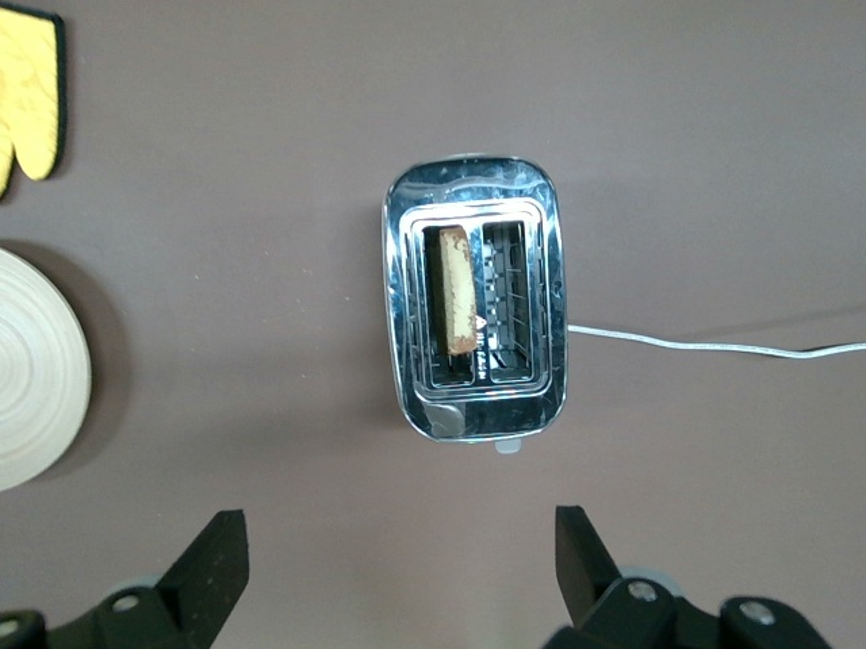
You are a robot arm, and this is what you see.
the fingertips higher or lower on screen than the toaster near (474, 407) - lower
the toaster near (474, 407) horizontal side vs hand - right
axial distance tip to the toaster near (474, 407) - 29 cm
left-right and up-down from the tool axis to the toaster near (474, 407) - right: 5 cm, down: 5 cm
